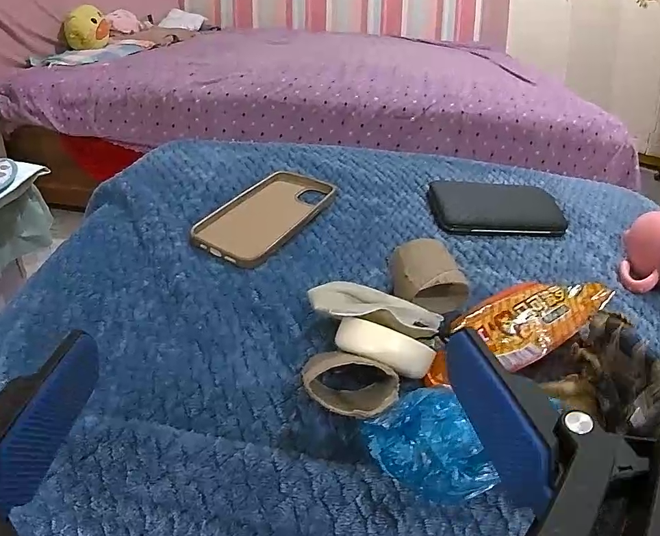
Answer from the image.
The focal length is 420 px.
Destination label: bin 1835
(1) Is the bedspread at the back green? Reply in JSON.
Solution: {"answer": "no"}
(2) Give me the direct distance from the orange snack bag near [530, 322] to the spot at [421, 20]. A rough figure will do.
Solution: 284cm
(3) What's the range from the camera to the spot at [300, 174]? A rough figure will do.
Solution: 44cm
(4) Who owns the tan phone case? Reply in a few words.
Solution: Can't tell from the photo.
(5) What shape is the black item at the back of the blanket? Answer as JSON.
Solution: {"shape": "rounded rectangle"}
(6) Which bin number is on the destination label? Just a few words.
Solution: Bin 1835
(7) What's the z-distance of the spot at [170, 149] from the camera? A rough figure will do.
Solution: 49cm
